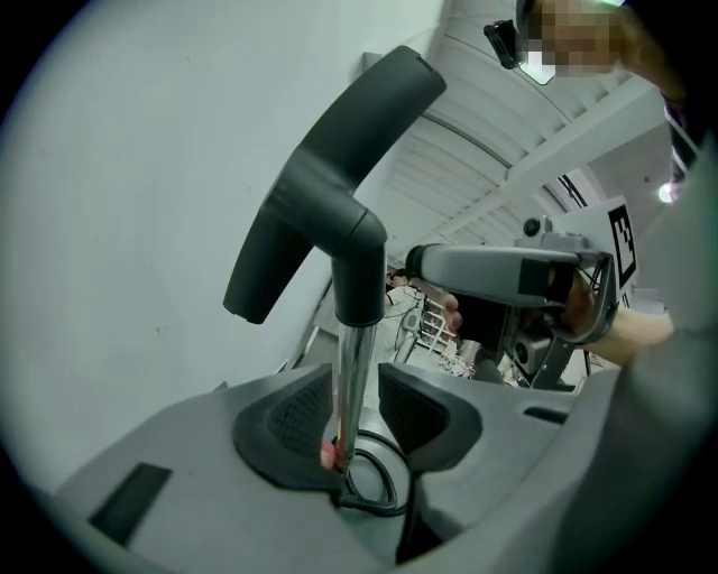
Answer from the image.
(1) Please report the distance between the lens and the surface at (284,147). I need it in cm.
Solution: The camera is 22.8 cm from the surface at (284,147).
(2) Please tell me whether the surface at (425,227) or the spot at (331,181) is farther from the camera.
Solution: The surface at (425,227) is further.
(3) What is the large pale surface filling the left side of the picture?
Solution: Wall
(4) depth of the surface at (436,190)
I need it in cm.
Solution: I'd estimate 201.3 cm.
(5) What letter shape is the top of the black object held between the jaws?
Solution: T
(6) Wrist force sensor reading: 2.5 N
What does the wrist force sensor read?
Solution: 2.5 N
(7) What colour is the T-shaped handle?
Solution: The T-shaped handle is black.
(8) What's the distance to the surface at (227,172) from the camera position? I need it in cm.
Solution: I'd estimate 16.1 cm.
